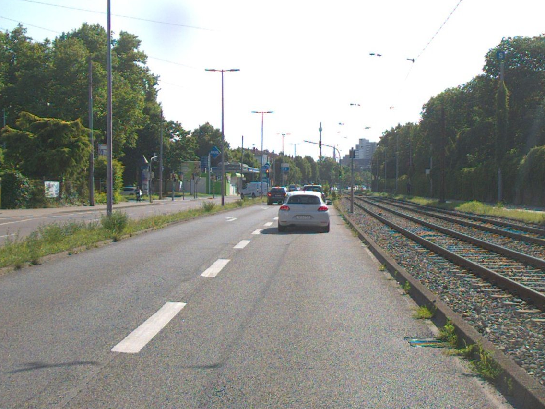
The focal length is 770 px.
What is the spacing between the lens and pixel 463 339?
775 cm

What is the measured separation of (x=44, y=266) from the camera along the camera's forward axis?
14.7m

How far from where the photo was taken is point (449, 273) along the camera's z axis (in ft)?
43.6

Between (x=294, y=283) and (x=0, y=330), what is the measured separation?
524 cm

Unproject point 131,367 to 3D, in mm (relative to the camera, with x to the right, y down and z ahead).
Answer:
(-1208, 1335, 6761)

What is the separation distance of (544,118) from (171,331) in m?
57.2

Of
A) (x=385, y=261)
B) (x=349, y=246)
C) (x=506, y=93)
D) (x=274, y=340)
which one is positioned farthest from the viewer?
(x=506, y=93)

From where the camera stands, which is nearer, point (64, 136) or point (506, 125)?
point (64, 136)

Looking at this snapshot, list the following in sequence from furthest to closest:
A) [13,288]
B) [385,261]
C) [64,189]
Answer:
[64,189], [385,261], [13,288]

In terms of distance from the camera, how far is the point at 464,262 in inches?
577

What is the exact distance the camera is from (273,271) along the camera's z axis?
1429 centimetres

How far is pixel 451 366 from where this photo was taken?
6.75 metres

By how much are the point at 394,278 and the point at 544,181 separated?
38.3 m

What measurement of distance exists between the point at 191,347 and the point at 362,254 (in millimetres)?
10523

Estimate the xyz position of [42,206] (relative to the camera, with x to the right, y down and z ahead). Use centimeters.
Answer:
(-1520, 13, 5237)

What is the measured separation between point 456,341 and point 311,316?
2038 millimetres

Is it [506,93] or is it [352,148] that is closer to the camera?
[352,148]

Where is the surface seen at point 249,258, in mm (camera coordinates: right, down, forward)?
(-488, 1099, 16806)

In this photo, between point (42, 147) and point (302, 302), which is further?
point (42, 147)

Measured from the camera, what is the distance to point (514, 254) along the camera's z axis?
653 inches

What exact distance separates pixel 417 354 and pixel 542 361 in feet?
3.89

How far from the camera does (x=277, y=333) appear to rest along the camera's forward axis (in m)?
8.23

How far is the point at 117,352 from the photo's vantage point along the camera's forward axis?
286 inches
